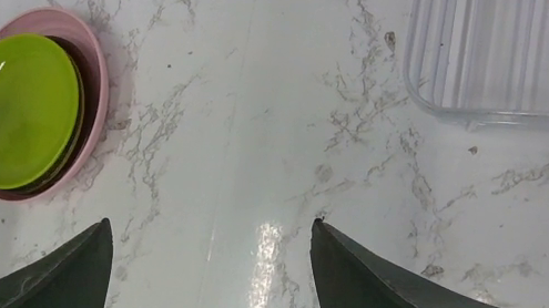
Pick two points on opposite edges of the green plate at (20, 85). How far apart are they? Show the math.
True size ≈ 15.1 cm
Edges: (13, 187), (21, 34)
Apparent size = √((21 - 13)² + (187 - 34)²) = 153 px
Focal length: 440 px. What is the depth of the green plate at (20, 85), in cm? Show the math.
Depth = focal length · true size / apparent size = 440 · 15.1 / 153 = 43.4 cm
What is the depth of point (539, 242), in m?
0.26
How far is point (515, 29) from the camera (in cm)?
27.6
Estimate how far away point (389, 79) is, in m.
0.31
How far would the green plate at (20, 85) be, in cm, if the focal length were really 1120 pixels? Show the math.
Depth = focal length · true size / apparent size = 1120 · 15.1 / 153 = 110.5 cm
